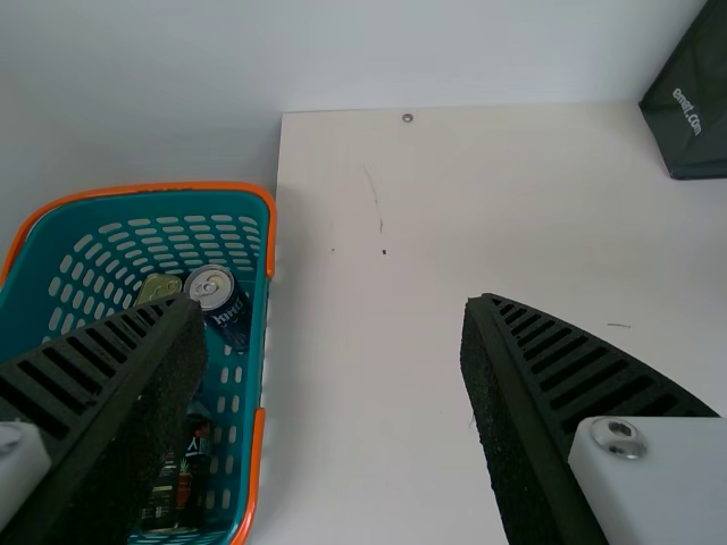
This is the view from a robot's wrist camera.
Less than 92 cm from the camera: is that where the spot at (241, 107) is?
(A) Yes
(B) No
(A)
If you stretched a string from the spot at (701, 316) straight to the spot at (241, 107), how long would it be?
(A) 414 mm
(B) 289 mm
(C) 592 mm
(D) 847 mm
(C)
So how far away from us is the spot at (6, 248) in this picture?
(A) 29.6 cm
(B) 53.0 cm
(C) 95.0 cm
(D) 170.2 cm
(B)
